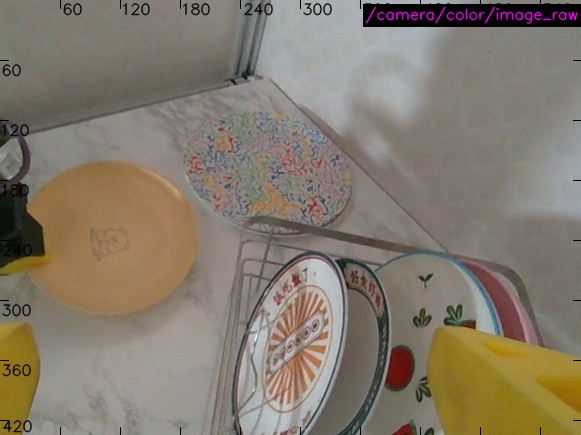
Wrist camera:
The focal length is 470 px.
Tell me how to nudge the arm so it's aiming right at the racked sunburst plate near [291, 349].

right: 51 mm and down: 250 mm

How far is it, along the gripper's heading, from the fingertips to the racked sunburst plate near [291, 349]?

243 mm

